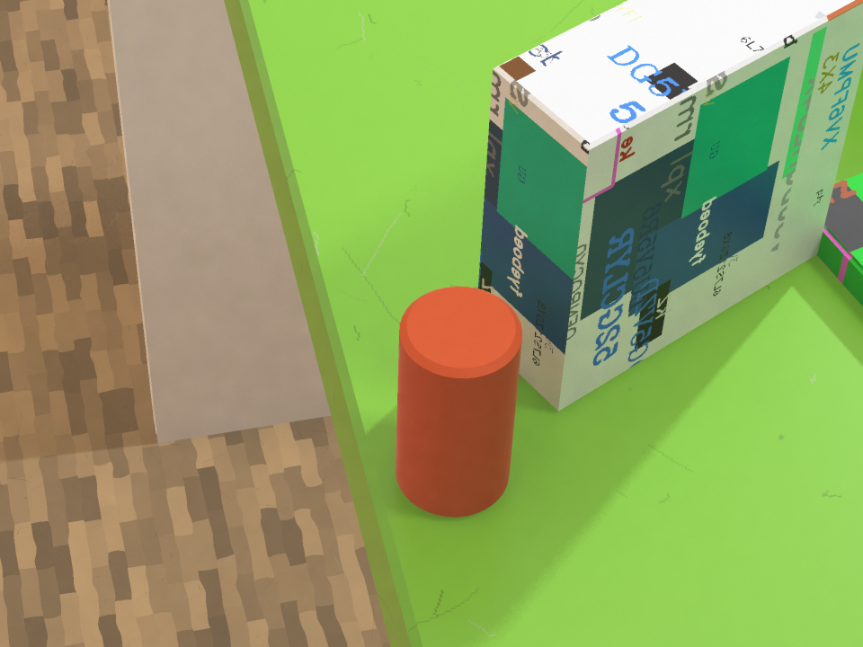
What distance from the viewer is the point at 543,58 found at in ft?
1.36

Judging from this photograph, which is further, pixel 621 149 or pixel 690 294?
pixel 690 294

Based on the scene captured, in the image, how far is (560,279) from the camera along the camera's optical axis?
1.409 ft

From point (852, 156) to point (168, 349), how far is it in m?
0.80

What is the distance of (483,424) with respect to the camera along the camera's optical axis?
41.5 cm

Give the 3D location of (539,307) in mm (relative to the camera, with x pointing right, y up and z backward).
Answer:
(23, 3, -442)

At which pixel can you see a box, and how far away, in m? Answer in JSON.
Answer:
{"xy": [660, 172], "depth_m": 0.421}

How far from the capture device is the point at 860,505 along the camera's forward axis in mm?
443

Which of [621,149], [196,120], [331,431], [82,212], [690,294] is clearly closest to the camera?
[621,149]

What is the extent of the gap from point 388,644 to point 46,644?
20.2cm

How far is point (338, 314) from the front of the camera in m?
0.47

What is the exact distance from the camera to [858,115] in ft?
1.72

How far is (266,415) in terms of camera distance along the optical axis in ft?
4.39

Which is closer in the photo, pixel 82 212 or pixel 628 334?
pixel 628 334

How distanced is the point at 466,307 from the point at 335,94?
0.420 feet

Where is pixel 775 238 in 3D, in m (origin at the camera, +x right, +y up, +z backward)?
(0.078, 0.019, -0.472)

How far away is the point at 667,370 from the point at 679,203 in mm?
49

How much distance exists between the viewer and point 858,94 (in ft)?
1.74
